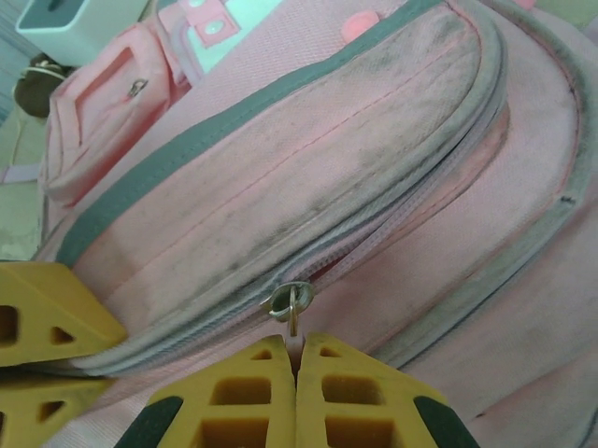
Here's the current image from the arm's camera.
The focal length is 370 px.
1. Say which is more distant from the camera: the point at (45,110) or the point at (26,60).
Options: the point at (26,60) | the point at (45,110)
the point at (26,60)
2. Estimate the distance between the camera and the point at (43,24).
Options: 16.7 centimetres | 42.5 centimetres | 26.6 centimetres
42.5 centimetres
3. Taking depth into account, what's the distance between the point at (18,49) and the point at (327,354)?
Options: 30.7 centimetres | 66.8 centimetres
66.8 centimetres
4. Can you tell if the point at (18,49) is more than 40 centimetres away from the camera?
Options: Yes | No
Yes
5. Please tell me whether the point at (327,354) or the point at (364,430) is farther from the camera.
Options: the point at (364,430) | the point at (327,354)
the point at (327,354)
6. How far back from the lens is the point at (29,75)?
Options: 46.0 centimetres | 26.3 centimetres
46.0 centimetres
